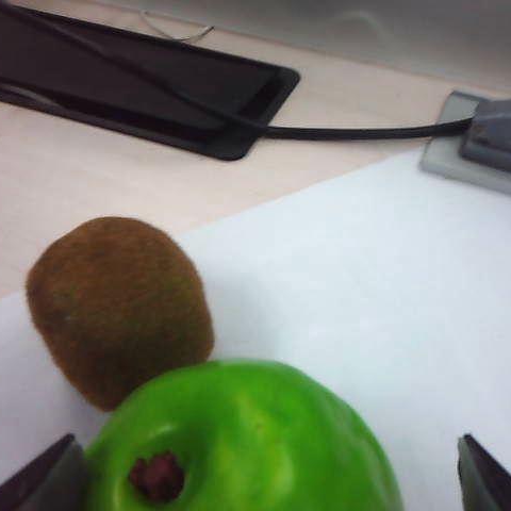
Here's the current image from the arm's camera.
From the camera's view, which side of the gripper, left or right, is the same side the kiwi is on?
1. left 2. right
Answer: 1
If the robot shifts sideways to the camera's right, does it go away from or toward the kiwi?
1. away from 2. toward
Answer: 1
